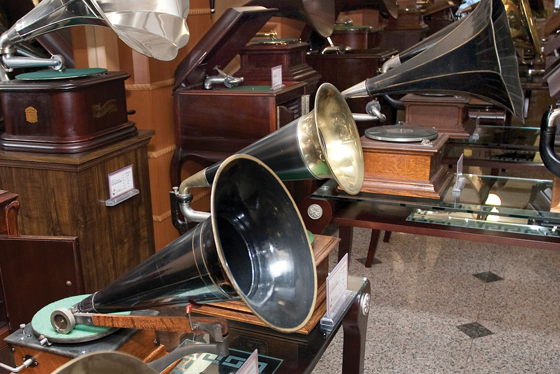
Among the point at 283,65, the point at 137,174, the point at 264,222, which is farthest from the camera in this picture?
the point at 283,65

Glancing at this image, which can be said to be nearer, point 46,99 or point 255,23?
point 46,99

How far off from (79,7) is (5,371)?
59.2 inches

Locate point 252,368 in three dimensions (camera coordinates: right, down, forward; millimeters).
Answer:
(-61, 378, 1258)

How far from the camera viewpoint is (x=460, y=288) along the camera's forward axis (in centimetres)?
358

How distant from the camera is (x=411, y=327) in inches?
122

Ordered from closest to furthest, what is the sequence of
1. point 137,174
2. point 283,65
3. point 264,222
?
point 264,222, point 137,174, point 283,65

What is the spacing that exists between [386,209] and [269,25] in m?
2.94

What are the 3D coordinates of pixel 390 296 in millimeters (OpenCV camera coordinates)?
(587, 610, 3469)

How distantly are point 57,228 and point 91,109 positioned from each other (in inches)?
20.7

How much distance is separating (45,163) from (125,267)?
67cm

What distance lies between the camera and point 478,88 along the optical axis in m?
2.55

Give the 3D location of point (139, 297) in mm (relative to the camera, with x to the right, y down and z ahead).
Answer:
(-302, 236, 1263)

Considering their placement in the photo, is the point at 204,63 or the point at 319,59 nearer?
the point at 204,63

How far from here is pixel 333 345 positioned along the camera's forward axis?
9.48 ft

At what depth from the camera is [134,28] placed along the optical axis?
8.08ft

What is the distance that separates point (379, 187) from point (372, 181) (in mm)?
34

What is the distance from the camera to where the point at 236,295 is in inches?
47.1

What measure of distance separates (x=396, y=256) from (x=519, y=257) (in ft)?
2.40

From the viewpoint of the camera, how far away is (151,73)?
11.6 ft

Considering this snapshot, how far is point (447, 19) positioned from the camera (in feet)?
23.4

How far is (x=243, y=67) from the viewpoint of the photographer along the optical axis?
3701 millimetres

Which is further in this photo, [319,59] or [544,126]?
[319,59]
